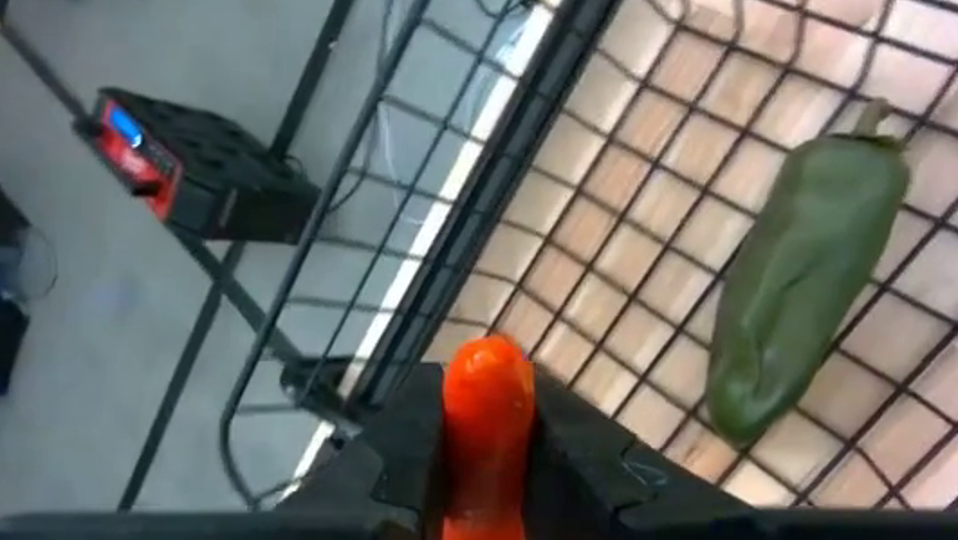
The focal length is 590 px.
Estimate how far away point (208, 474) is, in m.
1.782
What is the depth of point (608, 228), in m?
0.278
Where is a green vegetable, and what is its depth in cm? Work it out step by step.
Location: (800, 271)
Endpoints: (716, 427), (887, 106)
Size in pixels = √((887 − 716)² + (427 − 106)²) = 364 px
True size ≈ 13.4 cm
Depth = focal length × true size ÷ size in pixels = 590 × 13.4 ÷ 364 = 21.7 cm
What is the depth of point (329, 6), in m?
1.497
